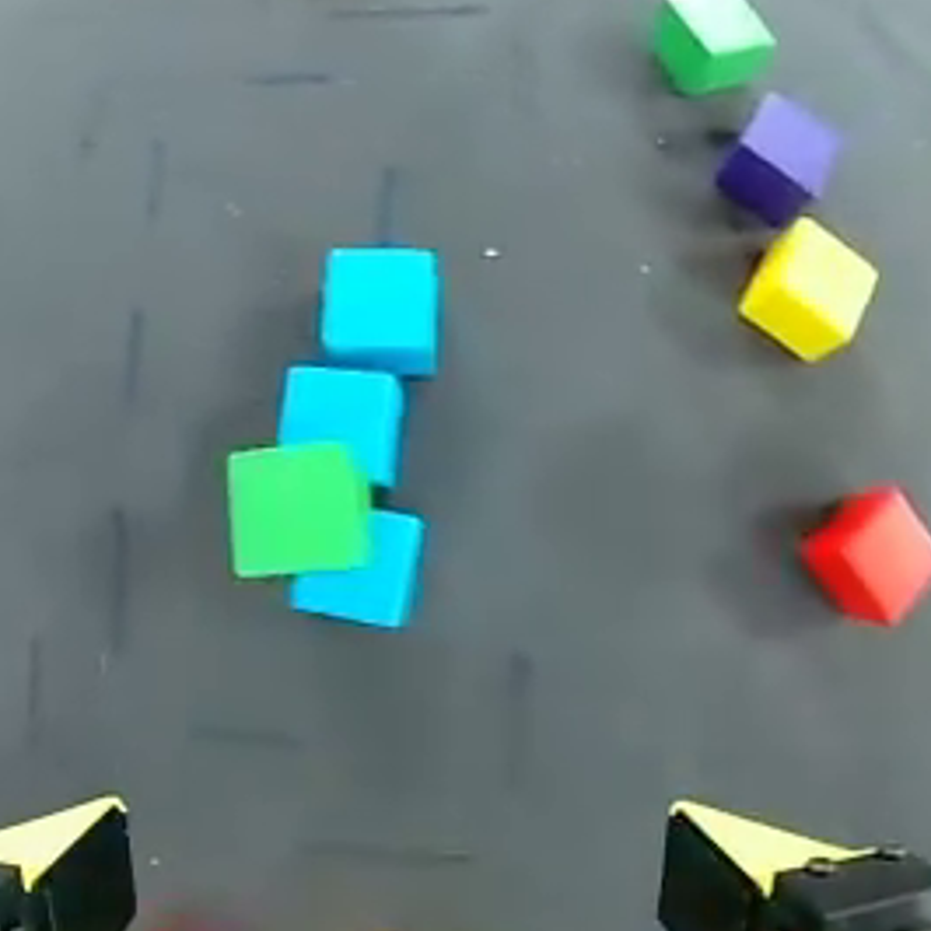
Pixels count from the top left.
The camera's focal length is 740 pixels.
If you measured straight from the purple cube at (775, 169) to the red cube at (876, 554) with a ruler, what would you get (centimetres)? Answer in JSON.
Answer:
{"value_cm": 12.4}
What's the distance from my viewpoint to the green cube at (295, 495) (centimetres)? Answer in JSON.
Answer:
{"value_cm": 16.7}
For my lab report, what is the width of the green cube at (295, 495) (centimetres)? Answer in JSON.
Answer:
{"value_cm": 3.2}
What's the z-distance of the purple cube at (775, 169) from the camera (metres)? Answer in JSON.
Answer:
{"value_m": 0.189}
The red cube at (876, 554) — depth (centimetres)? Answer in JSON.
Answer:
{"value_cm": 18.4}
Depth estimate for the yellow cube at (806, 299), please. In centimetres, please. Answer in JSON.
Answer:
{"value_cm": 18.6}
